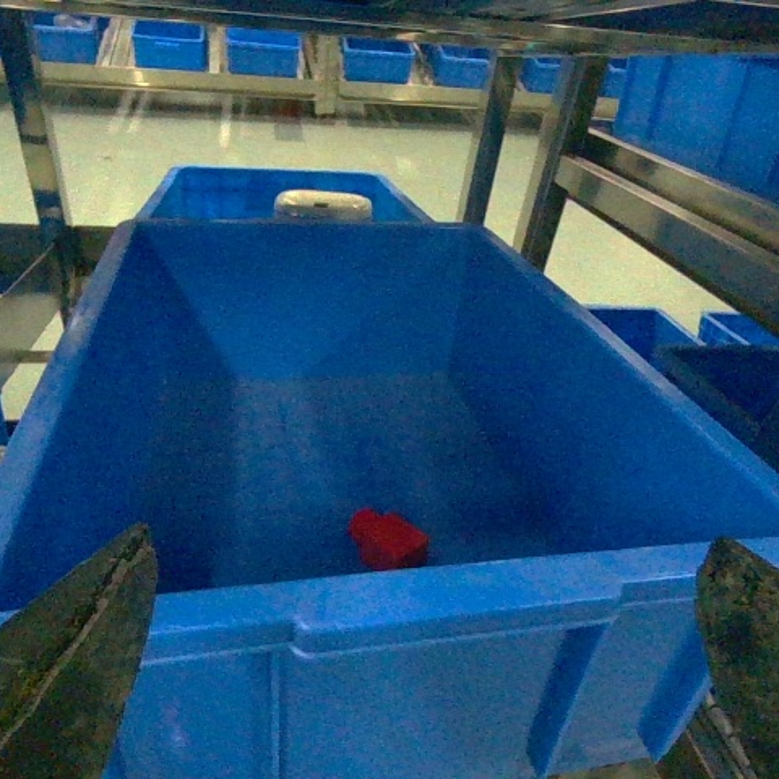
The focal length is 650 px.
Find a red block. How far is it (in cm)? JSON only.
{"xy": [390, 539], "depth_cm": 46.3}
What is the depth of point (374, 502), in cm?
54.3
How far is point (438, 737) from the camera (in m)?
0.285
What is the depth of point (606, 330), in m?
0.447
